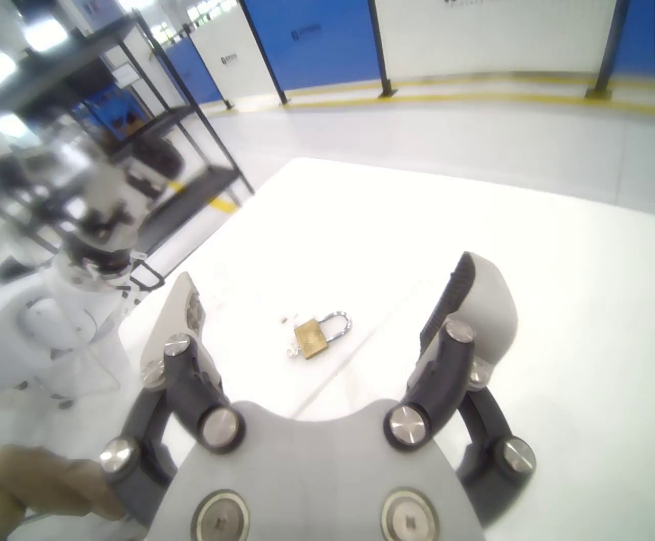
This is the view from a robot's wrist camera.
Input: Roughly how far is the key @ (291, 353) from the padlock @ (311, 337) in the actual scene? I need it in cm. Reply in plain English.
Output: Best guess: 3.4 cm.
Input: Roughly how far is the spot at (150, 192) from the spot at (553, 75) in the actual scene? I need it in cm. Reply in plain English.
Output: Best guess: 227.3 cm.
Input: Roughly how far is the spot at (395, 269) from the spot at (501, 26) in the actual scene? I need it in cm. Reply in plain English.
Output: Best guess: 200.9 cm.
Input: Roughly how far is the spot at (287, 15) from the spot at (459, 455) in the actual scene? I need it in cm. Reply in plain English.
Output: Best guess: 307.8 cm.
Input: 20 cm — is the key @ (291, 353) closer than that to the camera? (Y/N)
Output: N.
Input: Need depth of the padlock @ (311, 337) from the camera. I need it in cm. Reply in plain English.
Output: It's 32.5 cm away.
